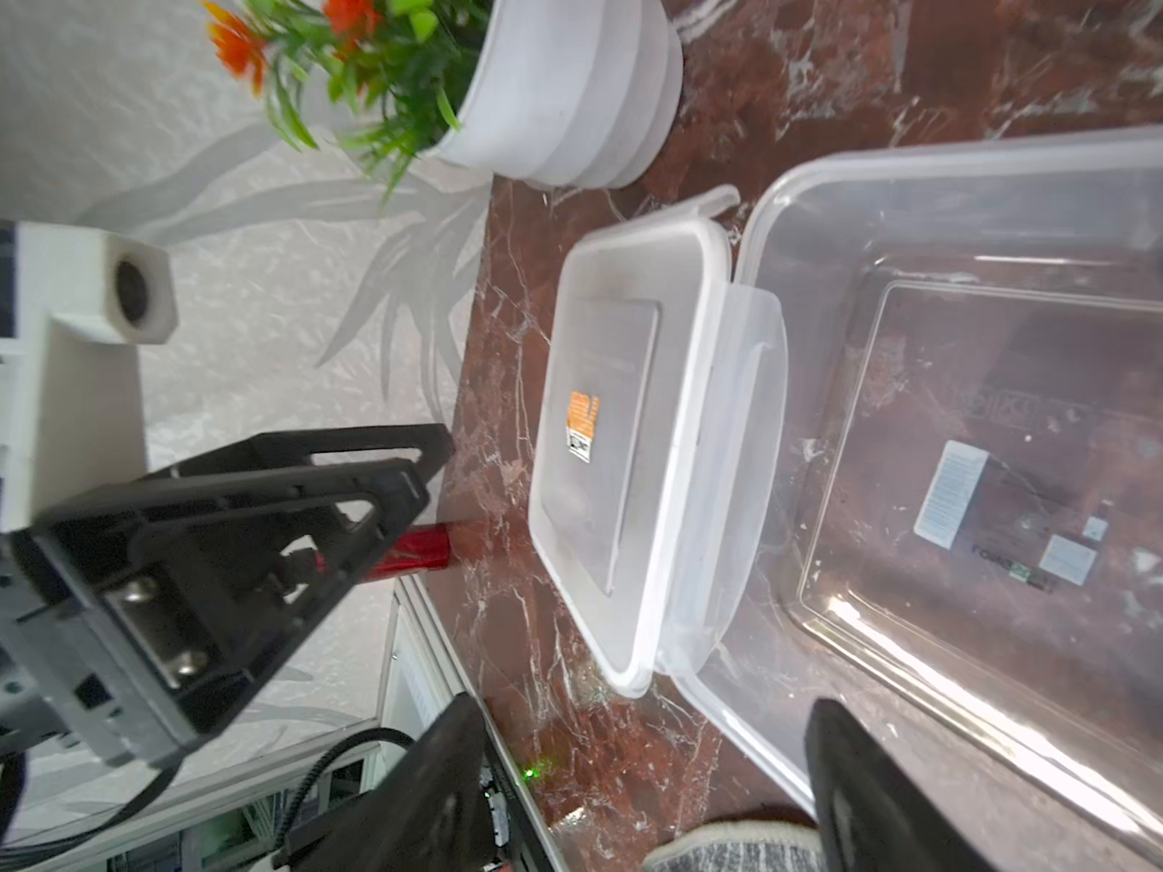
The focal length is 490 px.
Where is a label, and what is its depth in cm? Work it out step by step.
Position in the image: (963, 458)
Endpoints: (929, 540), (969, 445)
Apparent size = sqrt((969 - 929)^2 + (540 - 445)^2) = 103 px
Actual size: about 3.5 cm
Depth = focal length * actual size / apparent size = 490 * 3.5 / 103 = 16.7 cm
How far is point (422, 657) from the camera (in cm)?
56.4
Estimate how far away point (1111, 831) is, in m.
0.147
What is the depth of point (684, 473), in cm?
16.9
